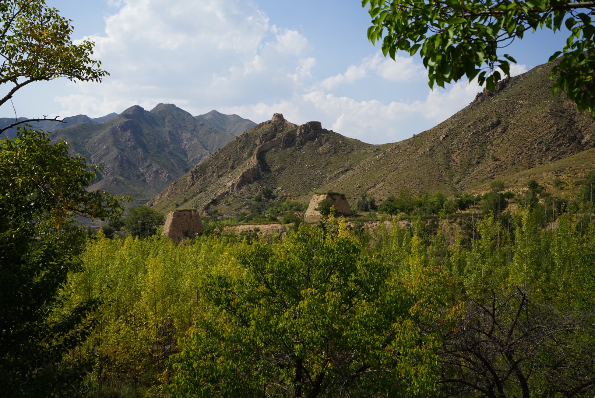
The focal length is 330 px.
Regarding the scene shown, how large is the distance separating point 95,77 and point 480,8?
6.92 m

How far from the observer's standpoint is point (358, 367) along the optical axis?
743 cm

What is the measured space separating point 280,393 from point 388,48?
8.99 m

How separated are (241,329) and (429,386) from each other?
3.96 meters

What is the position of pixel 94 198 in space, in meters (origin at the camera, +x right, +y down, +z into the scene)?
(-3.79, -0.01, 6.20)

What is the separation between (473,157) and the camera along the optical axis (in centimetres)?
6047

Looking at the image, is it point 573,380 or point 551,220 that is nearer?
point 573,380

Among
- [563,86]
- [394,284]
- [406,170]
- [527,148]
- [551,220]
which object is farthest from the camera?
[406,170]

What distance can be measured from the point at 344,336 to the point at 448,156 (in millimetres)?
63292

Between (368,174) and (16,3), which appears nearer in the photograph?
(16,3)

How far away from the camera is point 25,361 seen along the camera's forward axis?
554cm

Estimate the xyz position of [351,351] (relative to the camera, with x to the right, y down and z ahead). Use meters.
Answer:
(1.20, 3.38, 7.35)

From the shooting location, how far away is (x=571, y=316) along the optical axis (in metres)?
7.31

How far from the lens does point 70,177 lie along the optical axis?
228 inches

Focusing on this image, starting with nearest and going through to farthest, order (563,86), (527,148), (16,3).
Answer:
(563,86) → (16,3) → (527,148)

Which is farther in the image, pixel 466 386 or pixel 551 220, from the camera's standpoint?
pixel 551 220

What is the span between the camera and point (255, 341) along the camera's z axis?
24.0 ft

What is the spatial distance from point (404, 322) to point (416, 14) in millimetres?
5457

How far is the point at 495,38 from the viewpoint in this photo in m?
2.77

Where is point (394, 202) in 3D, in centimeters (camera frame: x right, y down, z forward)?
(1406, 56, 4784)

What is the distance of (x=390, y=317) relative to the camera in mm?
7512

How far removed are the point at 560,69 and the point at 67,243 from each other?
7.88 m

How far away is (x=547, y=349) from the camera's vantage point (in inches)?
312
